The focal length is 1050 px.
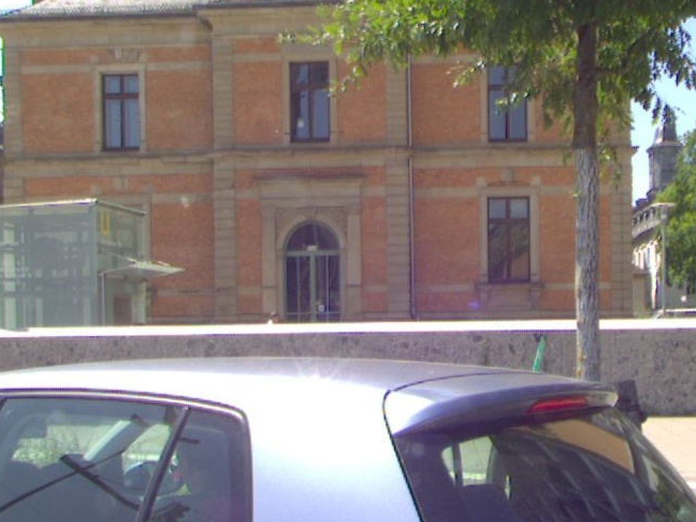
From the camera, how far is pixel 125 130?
34.7 metres

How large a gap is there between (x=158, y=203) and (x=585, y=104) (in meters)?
30.2

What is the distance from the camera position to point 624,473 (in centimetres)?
279

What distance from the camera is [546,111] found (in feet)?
16.2

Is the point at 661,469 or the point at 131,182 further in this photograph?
the point at 131,182

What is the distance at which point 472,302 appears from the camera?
33165mm

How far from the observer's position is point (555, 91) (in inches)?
199

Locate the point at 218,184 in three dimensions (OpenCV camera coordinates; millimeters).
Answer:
(-4009, -2275, 33211)

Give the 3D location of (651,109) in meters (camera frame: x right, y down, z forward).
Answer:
(1.56, -0.75, 5.44)

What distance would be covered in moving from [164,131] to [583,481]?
32482mm

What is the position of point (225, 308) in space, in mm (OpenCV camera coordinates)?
(-3842, 1449, 32974)

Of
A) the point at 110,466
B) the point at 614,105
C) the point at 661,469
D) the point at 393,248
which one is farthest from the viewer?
the point at 393,248

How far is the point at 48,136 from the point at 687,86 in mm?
31373

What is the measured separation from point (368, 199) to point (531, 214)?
515cm

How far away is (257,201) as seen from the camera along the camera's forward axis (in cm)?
3318

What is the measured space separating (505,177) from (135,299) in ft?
41.5

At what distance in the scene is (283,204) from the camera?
32979mm

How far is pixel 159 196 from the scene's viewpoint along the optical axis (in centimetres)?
3417

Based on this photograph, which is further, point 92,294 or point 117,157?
point 117,157

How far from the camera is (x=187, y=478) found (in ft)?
11.3

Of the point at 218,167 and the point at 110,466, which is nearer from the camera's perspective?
the point at 110,466

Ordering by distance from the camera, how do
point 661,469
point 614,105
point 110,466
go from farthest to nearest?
point 614,105
point 110,466
point 661,469

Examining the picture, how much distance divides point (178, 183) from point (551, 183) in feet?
38.7
